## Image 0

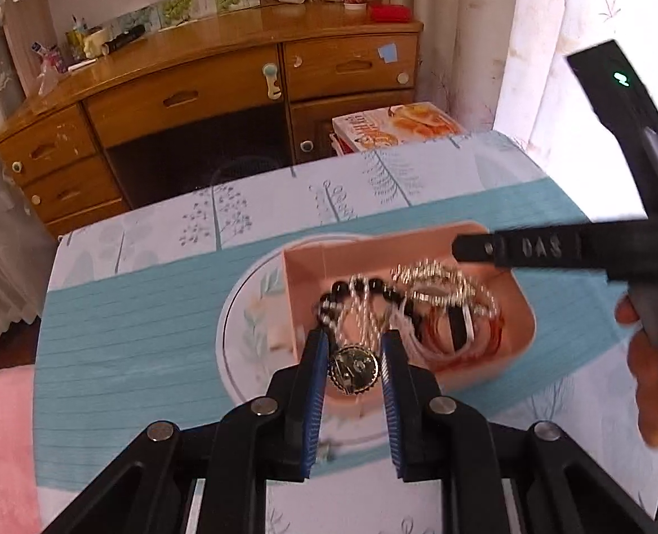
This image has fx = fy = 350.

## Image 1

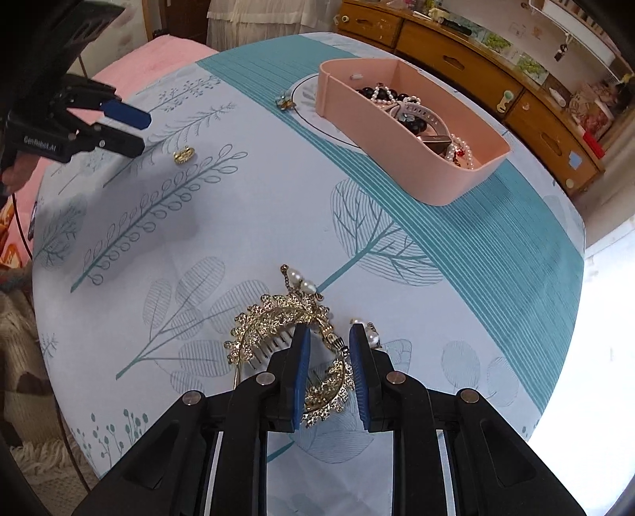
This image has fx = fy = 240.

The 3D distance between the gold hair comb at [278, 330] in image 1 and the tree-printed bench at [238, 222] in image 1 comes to 3 in.
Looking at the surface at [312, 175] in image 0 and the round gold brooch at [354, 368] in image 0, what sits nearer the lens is the round gold brooch at [354, 368] in image 0.
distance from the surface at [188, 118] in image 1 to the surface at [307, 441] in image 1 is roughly 13 in
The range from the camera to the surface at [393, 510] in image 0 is 8 in.
